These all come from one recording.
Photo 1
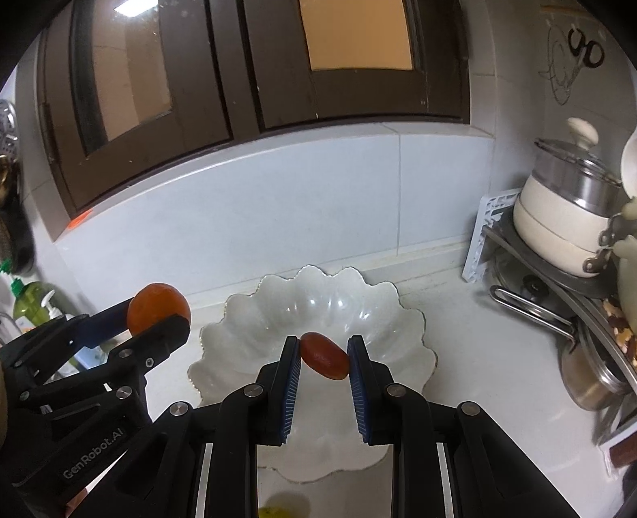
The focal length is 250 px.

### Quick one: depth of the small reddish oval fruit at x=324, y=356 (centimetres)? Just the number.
11.1

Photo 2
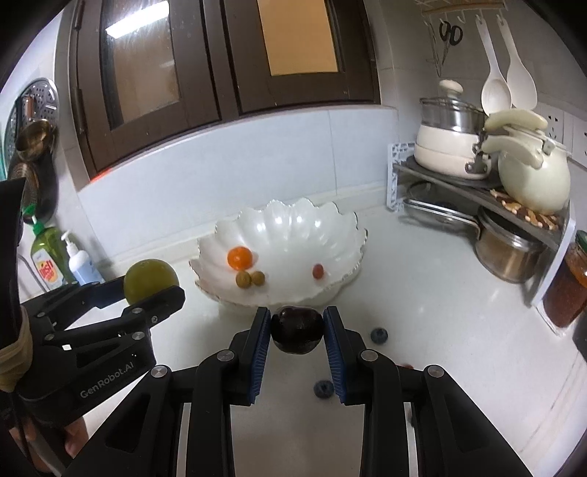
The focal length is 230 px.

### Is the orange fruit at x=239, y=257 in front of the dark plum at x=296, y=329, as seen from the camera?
no

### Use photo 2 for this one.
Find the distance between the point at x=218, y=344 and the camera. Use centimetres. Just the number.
28.6

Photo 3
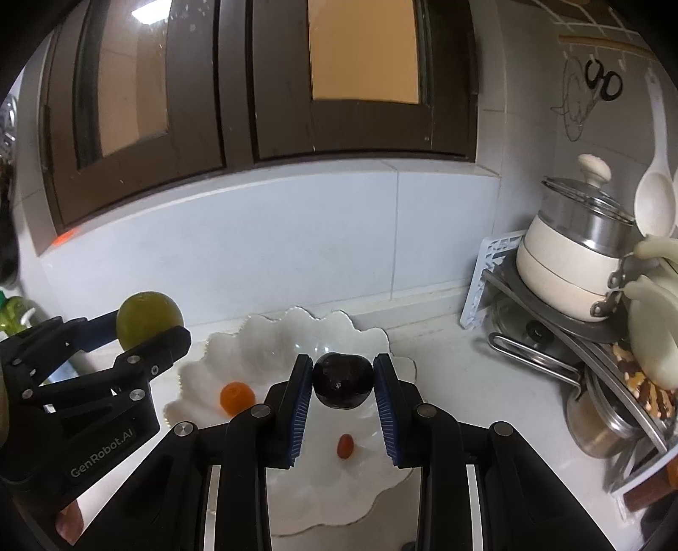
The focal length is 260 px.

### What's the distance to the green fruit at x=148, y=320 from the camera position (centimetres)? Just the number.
12.2

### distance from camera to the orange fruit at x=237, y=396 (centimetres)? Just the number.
27.6

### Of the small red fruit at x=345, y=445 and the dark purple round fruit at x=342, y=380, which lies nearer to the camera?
dark purple round fruit

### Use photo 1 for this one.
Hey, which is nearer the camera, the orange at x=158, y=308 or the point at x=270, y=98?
orange at x=158, y=308

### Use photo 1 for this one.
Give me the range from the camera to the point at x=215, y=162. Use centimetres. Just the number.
28.2

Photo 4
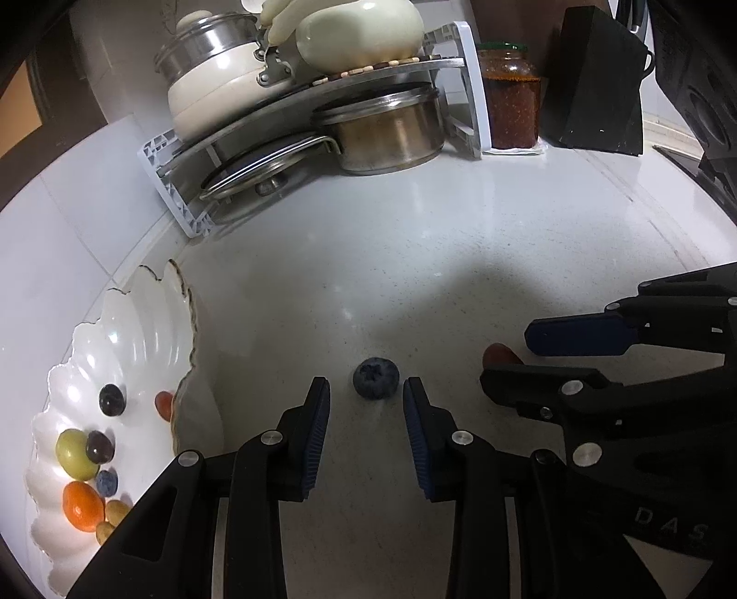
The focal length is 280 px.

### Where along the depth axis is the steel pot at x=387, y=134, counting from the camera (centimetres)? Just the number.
26.9

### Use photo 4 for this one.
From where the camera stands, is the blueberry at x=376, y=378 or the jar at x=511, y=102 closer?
blueberry

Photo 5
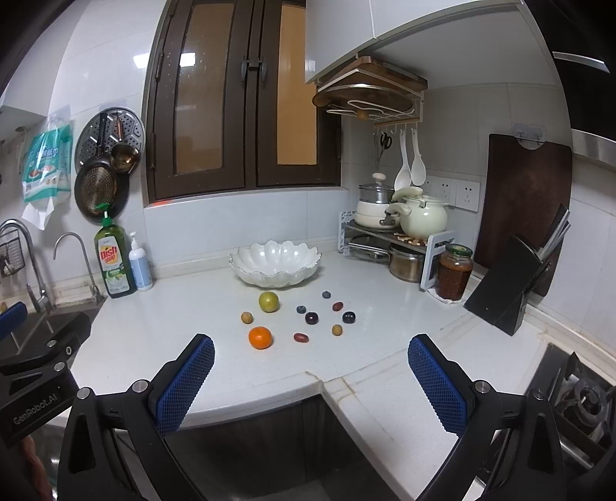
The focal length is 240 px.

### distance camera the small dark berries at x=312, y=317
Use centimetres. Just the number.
51.1

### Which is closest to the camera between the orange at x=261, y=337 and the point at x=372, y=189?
orange at x=261, y=337

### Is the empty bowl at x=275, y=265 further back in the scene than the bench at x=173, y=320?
yes

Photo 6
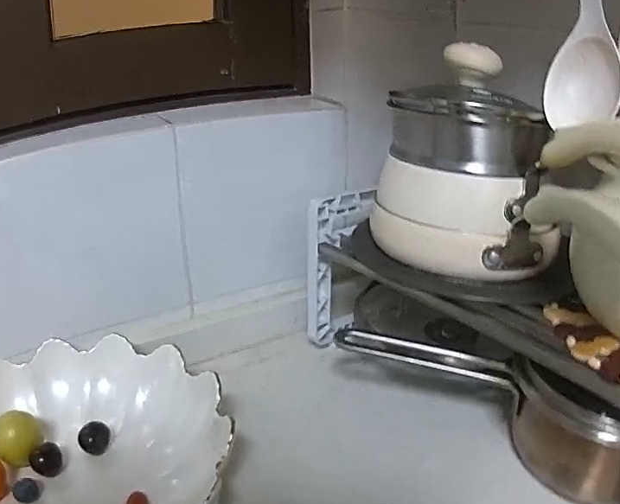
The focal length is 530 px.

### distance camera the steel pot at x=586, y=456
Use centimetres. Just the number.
33.9

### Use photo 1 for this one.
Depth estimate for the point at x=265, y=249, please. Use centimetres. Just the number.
35.8

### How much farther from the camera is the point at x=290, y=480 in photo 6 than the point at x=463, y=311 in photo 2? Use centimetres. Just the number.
13.2

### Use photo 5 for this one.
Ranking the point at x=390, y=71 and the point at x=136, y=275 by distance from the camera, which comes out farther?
point at x=136, y=275

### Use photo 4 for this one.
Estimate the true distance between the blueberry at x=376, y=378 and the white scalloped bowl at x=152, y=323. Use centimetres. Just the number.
19.1

